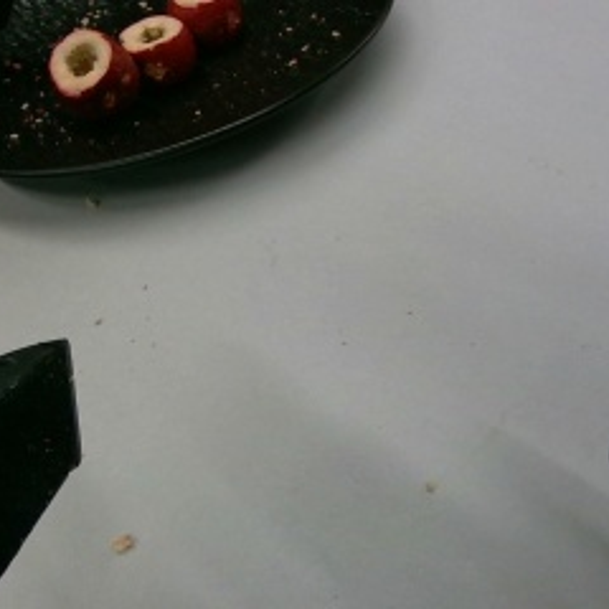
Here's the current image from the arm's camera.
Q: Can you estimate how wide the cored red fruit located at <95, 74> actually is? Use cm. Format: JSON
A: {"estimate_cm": 2.8}
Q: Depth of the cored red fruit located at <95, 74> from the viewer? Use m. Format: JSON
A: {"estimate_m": 0.189}
